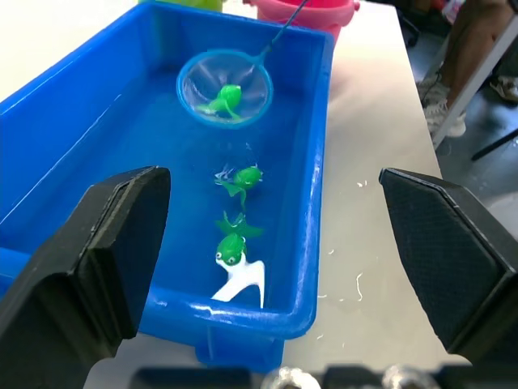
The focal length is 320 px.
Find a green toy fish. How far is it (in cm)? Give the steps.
Location: (231, 254)
Endpoints: (221, 265), (244, 238)
Apparent size = √((244 − 221)² + (265 − 238)²) = 35 px
Real size ≈ 2.3 cm
Depth = focal length × real size ÷ apparent size = 320 × 2.3 ÷ 35 = 21.0 cm
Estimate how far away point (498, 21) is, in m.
1.06
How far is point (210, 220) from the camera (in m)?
0.22
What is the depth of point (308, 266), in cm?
14.2
